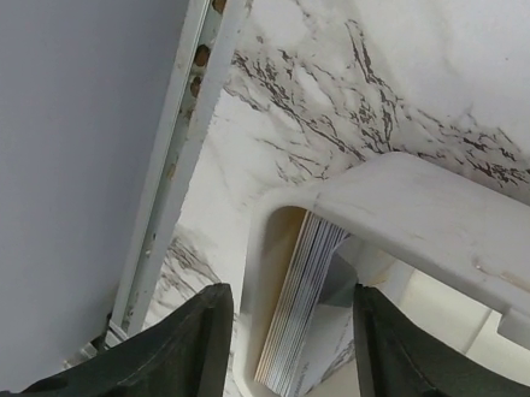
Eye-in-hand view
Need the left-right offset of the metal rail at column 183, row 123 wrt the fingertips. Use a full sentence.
With respect to the gripper tips, the lateral displacement of the metal rail at column 183, row 123 is 0.060 m to the left.
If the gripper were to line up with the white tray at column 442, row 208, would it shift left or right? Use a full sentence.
Relative to the end effector, the white tray at column 442, row 208 falls on the right.
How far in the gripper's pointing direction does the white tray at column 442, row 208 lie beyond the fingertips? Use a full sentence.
In the pointing direction, the distance still to close between the jaws and the white tray at column 442, row 208 is 0.006 m.
